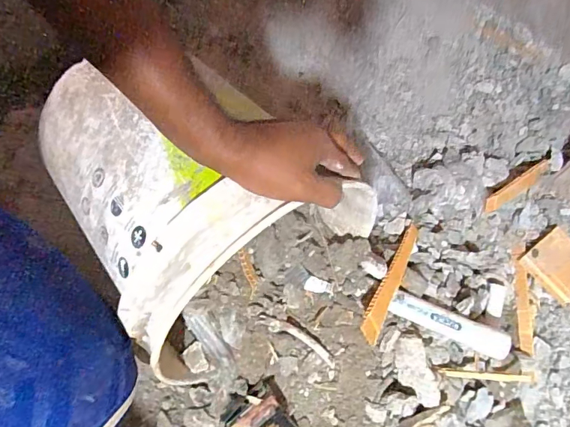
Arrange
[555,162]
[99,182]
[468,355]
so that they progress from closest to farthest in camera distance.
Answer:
1. [99,182]
2. [468,355]
3. [555,162]

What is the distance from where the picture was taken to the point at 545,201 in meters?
0.727

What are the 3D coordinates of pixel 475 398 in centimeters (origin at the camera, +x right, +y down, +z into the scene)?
(25.5, 24.9, 58.6)

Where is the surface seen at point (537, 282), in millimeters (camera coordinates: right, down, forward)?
(391, 106, 670)

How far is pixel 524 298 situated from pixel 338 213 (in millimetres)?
319

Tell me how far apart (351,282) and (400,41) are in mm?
534

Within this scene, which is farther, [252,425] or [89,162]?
[252,425]

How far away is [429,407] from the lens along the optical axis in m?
0.547

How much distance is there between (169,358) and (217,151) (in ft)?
0.916

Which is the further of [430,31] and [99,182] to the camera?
[430,31]

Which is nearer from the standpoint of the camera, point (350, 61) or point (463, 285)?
point (463, 285)

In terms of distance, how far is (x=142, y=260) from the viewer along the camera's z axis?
0.416 m

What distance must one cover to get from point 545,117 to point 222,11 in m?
0.641

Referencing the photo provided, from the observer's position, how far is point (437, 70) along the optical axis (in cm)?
82.9

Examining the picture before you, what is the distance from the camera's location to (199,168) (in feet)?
1.361

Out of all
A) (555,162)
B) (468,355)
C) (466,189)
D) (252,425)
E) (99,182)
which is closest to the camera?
(99,182)

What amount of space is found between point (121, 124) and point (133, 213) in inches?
4.07

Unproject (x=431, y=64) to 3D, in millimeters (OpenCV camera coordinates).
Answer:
(280, -284, 838)

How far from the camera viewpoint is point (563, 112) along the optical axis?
2.652ft

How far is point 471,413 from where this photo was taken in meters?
0.582

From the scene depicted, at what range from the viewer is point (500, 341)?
0.561m

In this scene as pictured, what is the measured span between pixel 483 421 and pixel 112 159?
565mm

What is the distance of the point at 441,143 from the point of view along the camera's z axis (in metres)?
0.756
